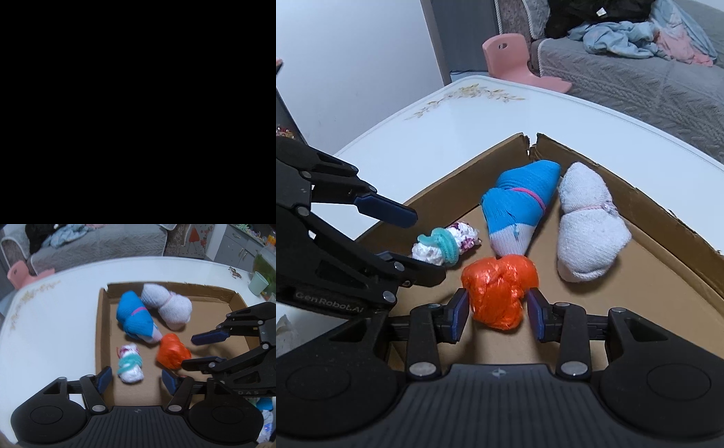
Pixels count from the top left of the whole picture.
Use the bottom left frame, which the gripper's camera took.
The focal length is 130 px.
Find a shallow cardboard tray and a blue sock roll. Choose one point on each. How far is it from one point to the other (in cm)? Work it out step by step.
Shallow cardboard tray: at (101, 330), depth ~ 16.6 cm
Blue sock roll: at (136, 320), depth ~ 17.1 cm
Offset in the image plane ~ 4.8 cm
Depth offset = 17.1 - 16.6 = 0.5 cm
Distance = sqrt(offset in the image plane**2 + depth offset**2) = sqrt(4.8**2 + 0.5**2) = 4.8 cm
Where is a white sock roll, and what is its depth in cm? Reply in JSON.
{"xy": [170, 308], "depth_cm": 17.9}
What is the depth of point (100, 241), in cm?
66.7
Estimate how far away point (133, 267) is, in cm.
30.3
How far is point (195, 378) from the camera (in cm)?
17.6
